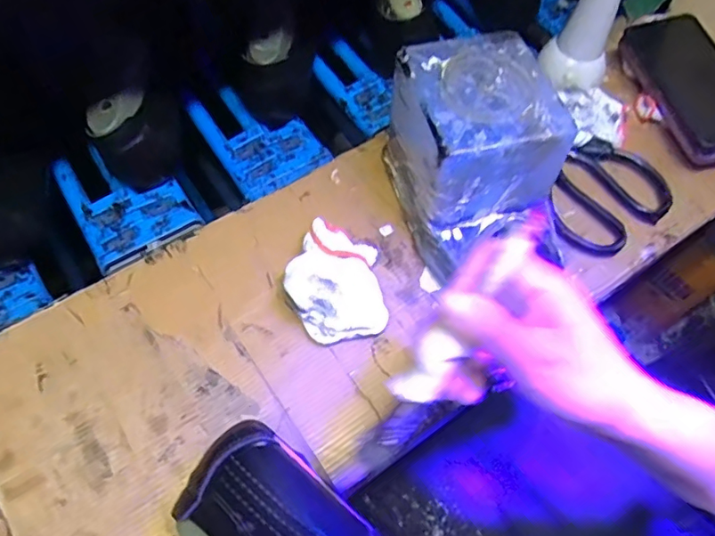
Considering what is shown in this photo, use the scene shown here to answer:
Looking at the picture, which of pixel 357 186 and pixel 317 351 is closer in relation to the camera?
pixel 317 351

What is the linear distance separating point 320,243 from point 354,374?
10.4cm

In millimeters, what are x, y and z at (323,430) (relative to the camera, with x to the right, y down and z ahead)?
(-23, 115, 360)

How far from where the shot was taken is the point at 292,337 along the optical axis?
39.3cm

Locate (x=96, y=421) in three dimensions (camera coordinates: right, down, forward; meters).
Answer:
(-0.182, 0.108, 0.365)

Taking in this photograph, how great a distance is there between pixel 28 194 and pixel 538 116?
604 millimetres

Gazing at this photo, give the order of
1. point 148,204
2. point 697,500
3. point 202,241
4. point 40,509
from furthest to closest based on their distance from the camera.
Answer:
point 148,204 → point 202,241 → point 40,509 → point 697,500

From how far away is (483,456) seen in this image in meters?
0.529

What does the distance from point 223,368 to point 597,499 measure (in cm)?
34.4

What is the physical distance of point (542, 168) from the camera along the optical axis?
36.0cm

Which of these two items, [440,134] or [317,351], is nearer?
[440,134]

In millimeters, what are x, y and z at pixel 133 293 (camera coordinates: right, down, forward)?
(-174, 20, 409)

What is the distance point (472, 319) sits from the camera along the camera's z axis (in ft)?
0.778

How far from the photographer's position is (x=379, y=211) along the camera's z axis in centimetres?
44.7

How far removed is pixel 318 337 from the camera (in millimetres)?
383

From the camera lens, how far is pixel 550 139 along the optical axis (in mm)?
339

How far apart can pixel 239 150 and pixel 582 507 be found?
464 mm

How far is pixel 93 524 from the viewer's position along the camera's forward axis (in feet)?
1.082

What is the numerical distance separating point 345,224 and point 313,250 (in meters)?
0.052

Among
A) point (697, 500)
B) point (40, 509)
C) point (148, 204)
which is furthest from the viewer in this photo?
point (148, 204)

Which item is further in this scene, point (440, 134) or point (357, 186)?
point (357, 186)

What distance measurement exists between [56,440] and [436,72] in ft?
1.199

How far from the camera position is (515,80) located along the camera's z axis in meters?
0.365
